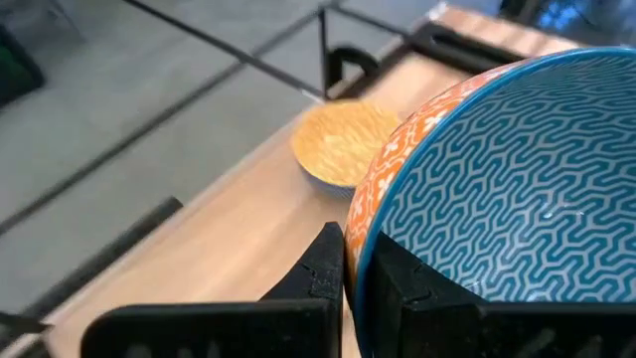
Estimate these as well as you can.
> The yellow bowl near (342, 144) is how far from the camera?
Estimated at 36.8 cm.
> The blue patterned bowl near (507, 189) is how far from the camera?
Estimated at 12.5 cm.
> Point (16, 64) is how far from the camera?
Estimated at 177.9 cm.
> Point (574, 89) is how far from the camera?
Estimated at 10.5 cm.
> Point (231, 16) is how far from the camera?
Estimated at 236.0 cm.
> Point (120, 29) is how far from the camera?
Estimated at 235.5 cm.
